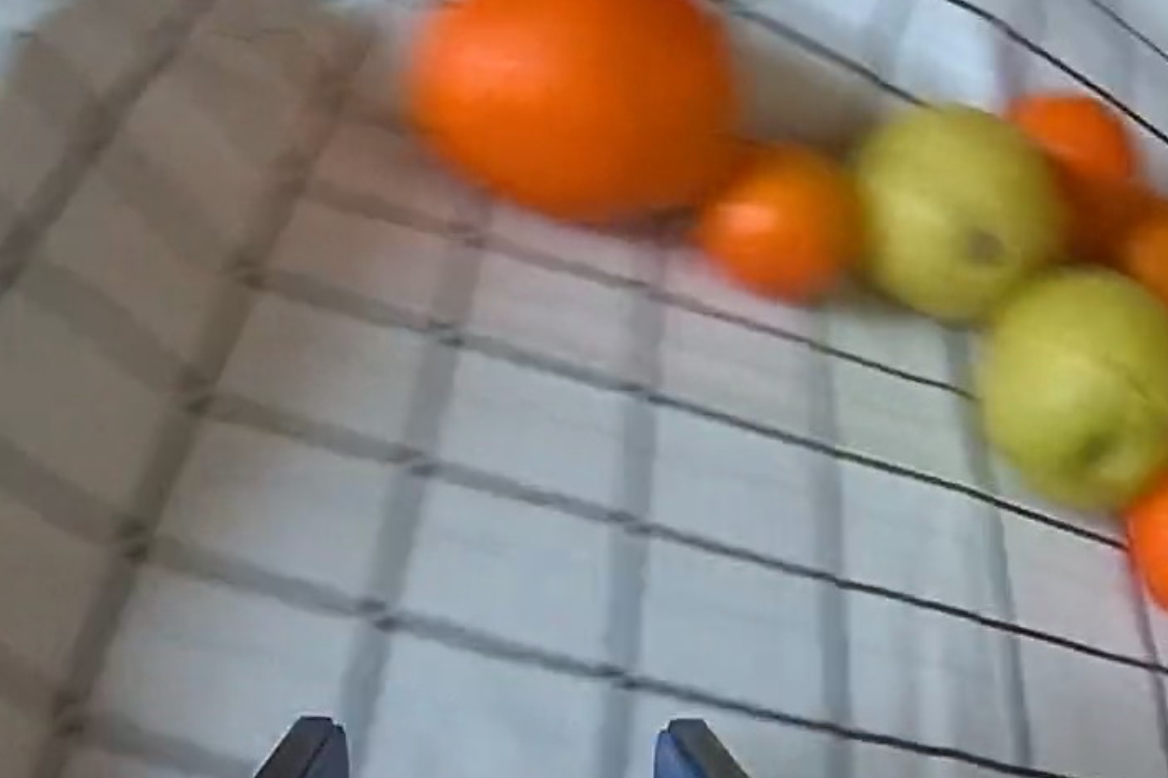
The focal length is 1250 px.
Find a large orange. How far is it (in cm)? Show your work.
Location: (578, 85)
Edge pixels: (415, 124), (728, 58)
Size in the image = √((728 − 415)² + (124 − 58)²) = 320 px
Physical size ≈ 7.9 cm
Distance = focal length × physical size / size in the image = 1250 × 7.9 / 320 = 30.9 cm
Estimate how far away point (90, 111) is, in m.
0.254
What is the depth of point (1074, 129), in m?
0.334
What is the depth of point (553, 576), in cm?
25.1
